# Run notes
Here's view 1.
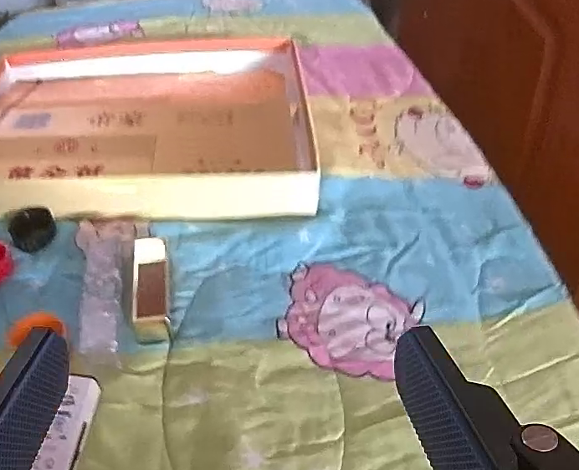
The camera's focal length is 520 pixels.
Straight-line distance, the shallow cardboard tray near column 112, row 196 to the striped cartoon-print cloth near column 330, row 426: 18.6 cm.
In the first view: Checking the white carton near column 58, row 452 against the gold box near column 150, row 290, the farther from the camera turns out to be the gold box.
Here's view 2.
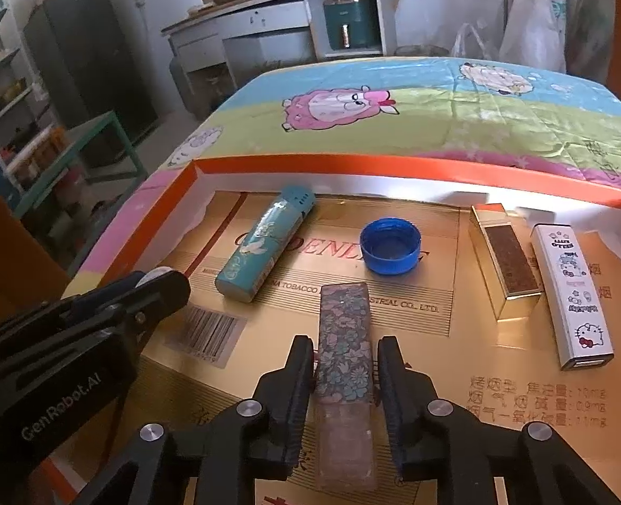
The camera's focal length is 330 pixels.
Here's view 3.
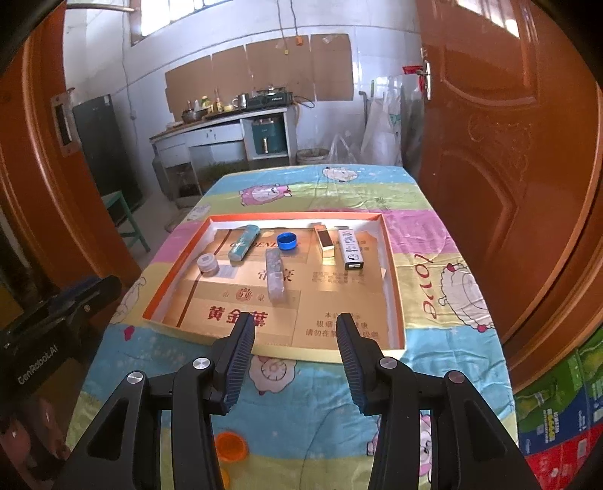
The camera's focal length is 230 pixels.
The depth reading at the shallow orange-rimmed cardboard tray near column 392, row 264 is 26.5 cm.
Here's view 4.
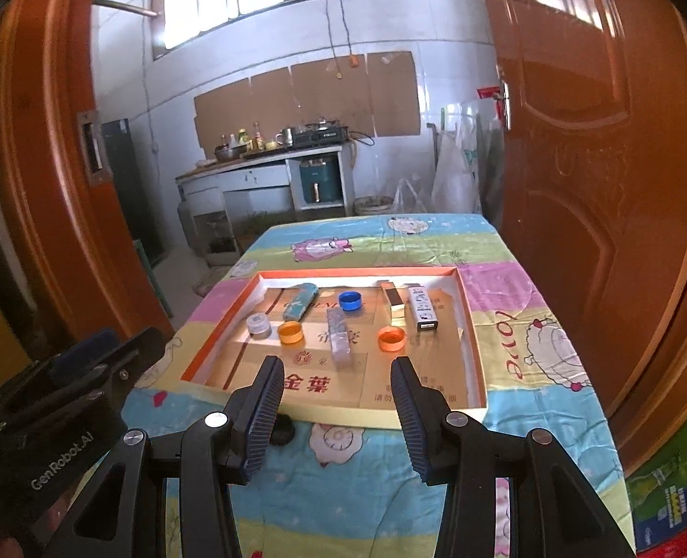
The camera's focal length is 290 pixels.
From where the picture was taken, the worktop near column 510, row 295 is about 36.3 cm away.
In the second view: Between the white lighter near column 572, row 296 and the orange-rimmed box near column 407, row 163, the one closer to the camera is the white lighter.
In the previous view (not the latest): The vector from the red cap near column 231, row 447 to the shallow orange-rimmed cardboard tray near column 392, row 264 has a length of 26.2 cm.
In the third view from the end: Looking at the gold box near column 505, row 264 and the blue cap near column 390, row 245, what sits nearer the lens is the gold box.
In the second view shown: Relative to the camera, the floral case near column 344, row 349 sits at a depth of 11.2 cm.
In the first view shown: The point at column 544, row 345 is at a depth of 25.0 cm.
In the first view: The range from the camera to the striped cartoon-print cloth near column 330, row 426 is 21.5 cm.
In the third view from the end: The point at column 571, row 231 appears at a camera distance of 13.1 cm.
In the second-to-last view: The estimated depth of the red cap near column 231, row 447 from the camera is 14.9 cm.
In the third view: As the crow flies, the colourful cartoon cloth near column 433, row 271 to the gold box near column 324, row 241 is 16.3 cm.
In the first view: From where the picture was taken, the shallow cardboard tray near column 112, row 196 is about 30.1 cm away.
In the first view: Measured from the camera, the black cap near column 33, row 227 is 29.1 cm away.
